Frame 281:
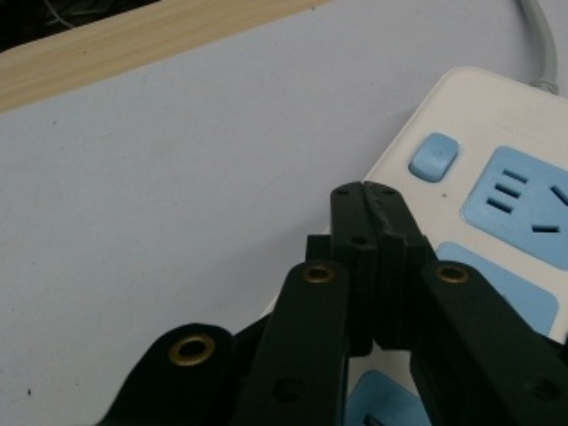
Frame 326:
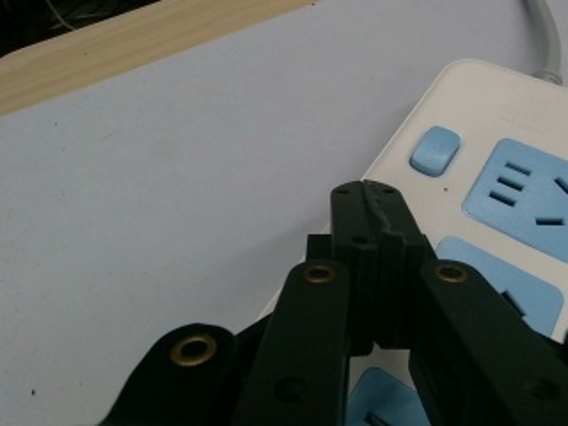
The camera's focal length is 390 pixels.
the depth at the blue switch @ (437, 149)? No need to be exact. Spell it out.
Twelve centimetres

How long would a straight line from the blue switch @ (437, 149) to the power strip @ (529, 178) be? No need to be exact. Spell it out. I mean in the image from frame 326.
Three centimetres

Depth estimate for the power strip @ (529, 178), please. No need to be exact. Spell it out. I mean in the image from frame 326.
Twelve centimetres

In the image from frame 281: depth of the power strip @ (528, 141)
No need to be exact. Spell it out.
Thirteen centimetres

